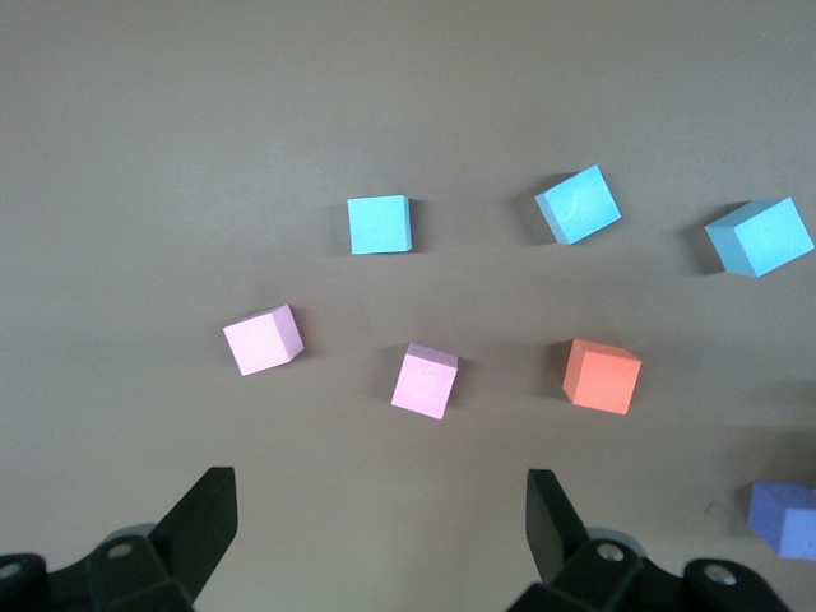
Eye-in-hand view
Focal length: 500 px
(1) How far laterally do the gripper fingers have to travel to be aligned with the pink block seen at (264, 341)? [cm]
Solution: Approximately 15.9 cm to the left.
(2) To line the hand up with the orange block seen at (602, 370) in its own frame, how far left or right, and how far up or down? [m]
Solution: Move the gripper 0.216 m to the right and 0.034 m down.
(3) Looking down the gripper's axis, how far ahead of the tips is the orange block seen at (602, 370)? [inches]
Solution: 14.5 in along the approach axis.
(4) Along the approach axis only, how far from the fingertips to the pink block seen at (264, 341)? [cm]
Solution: 40.0 cm forward.
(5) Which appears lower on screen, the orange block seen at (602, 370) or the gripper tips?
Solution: In the picture, the gripper tips appear lower than the orange block seen at (602, 370).
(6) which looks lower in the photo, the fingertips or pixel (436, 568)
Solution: Pixel (436, 568) is lower in the photo.
